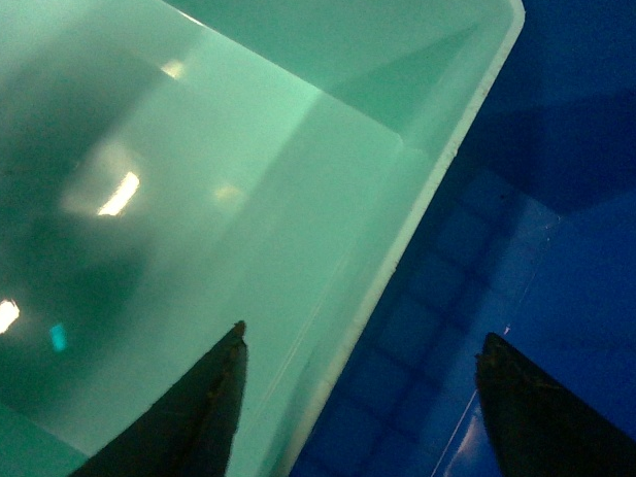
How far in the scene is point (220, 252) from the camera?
0.694 ft

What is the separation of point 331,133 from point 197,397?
0.567ft

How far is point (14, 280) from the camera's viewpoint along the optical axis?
0.19m

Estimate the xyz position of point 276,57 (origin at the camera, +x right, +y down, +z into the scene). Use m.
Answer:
(-0.022, -0.097, 0.224)

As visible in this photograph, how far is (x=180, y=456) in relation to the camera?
0.215 feet

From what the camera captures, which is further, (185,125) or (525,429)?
(185,125)

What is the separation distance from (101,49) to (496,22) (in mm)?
198

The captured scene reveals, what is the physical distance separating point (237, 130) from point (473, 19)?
0.420ft

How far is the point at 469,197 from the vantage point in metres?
0.25

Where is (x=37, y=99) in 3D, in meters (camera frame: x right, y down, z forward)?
(-0.145, -0.072, 0.215)

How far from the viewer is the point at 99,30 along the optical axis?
227 millimetres

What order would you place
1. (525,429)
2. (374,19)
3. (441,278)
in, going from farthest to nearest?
(441,278), (374,19), (525,429)

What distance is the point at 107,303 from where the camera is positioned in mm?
195

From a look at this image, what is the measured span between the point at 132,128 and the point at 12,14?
92mm

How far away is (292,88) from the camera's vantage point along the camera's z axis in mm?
227

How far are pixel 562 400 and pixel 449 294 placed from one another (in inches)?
6.34

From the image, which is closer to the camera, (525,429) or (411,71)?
(525,429)

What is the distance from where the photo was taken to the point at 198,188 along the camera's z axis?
0.718 feet

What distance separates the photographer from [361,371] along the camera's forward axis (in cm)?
21.6

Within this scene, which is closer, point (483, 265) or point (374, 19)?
point (374, 19)

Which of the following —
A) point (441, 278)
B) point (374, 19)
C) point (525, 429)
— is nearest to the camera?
point (525, 429)

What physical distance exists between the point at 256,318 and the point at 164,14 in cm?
17.5

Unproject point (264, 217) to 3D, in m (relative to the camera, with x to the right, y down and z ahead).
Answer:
(-0.028, -0.011, 0.216)
